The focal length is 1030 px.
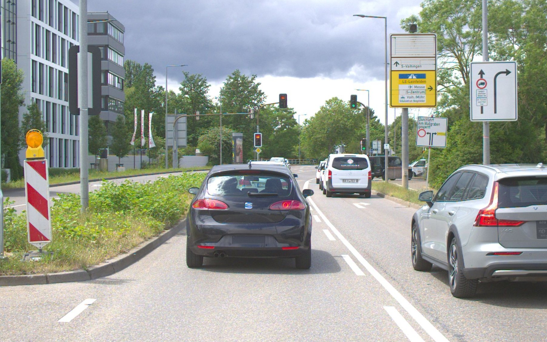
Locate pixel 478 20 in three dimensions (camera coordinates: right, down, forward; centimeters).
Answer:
(1300, -945, 6551)

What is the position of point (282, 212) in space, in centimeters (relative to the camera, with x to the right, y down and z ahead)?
(12, 53, 1348)

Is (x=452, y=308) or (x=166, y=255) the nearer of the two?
(x=452, y=308)

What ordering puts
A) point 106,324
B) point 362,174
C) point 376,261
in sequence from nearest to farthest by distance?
point 106,324 < point 376,261 < point 362,174

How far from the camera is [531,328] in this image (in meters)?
9.51

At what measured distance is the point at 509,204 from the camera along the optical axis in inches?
414

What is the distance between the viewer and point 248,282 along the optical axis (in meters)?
12.9

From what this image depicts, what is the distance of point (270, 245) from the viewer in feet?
44.0

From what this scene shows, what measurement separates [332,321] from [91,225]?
872cm

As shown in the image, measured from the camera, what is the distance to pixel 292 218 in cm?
1354

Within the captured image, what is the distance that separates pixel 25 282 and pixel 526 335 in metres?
5.83

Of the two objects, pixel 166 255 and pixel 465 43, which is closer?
pixel 166 255

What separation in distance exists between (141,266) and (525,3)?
59.2 m

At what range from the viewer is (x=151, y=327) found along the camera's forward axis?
369 inches

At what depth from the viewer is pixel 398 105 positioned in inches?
1918

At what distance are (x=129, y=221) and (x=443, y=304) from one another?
8.42 m

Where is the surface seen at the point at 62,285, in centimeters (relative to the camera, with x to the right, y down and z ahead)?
(-247, 133, 1210)

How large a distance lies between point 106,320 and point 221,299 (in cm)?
177

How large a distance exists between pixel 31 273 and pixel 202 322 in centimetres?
334

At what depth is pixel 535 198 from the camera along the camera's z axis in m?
12.0

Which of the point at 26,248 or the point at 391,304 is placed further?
the point at 26,248

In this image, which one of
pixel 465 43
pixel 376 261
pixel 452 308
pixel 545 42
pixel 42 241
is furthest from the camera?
pixel 545 42

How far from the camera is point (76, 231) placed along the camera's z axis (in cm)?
1463
